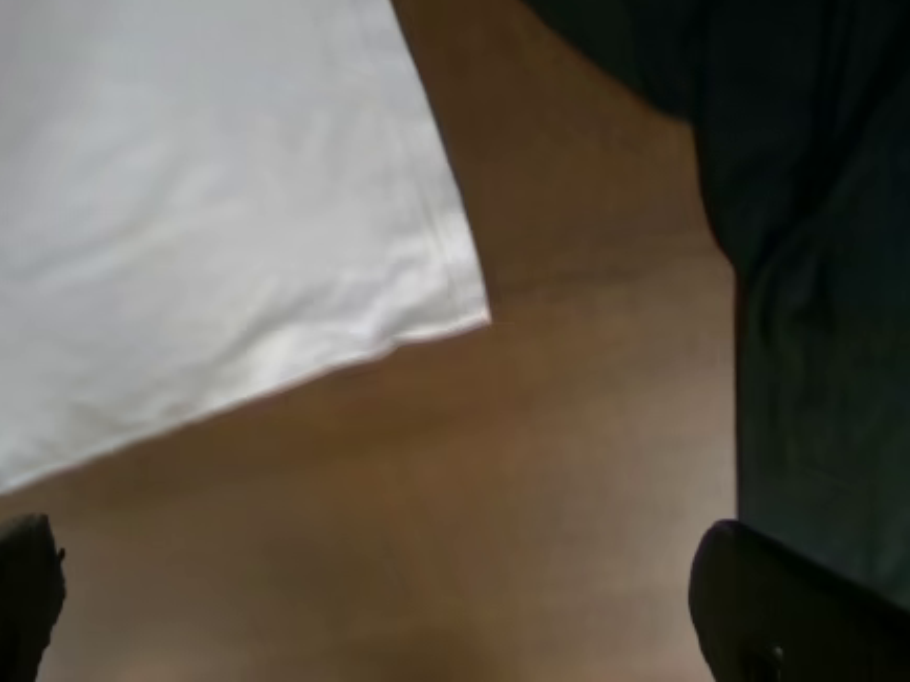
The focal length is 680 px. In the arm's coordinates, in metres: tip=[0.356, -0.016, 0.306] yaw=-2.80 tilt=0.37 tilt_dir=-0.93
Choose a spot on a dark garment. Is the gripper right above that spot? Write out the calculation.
Dark garment: at (844, 44)
Going straight down, the gripper lands at: (437, 322)
Error right in the picture ≈ 0.213 m
Error up in the picture ≈ 0.152 m
Picture right, in the arm's axes = (cos(yaw), sin(yaw)) = (cos(-2.80), sin(-2.80)) = (-0.942, -0.335)
Picture up, in the arm's axes = (-sin(yaw), cos(yaw)) = (0.335, -0.942)
Move = error right × picture right + error up × picture up = 0.213 × (-0.942, -0.335) + 0.152 × (0.335, -0.942) = (-0.150, -0.215) m
Target = tip + move = (0.356, -0.016) + (-0.150, -0.215) = (0.206, -0.231) m
Distance to move = √((-0.150)² + (-0.215)²) = 0.262 m
Lined up (within 0.02 m)? 0.262 ≥ 0.02, so no
